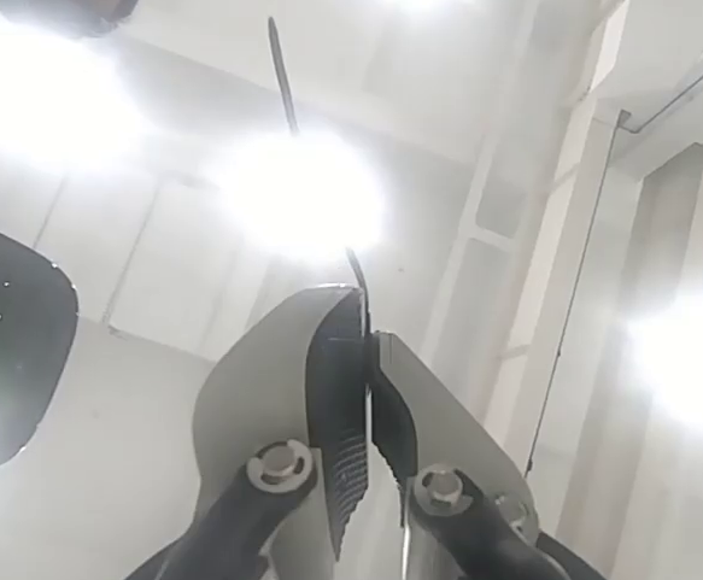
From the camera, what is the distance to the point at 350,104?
5123 millimetres

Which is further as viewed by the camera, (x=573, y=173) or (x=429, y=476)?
(x=573, y=173)

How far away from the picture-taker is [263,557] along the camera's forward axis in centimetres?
8.0

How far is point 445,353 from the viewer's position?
5.02 meters

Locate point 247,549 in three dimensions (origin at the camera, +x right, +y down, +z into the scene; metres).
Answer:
(-0.015, 0.036, 0.078)

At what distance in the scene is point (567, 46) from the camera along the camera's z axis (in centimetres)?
571.3

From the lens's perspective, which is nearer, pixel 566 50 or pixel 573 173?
pixel 573 173

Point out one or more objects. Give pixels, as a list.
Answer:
- zip tie (283, 82)

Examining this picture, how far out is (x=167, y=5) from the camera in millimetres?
4904

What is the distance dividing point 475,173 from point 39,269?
17.206ft

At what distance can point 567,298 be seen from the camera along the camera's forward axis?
4.78 m

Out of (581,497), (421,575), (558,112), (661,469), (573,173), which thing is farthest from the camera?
(558,112)

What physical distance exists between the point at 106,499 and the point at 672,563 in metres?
3.75

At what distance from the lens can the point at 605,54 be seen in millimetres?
5241

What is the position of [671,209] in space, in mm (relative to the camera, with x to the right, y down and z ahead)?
(2808, -714, 5020)

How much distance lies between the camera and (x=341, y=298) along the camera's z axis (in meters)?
0.11

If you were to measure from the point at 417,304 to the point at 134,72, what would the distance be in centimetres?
295.4

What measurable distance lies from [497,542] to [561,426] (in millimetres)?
5046
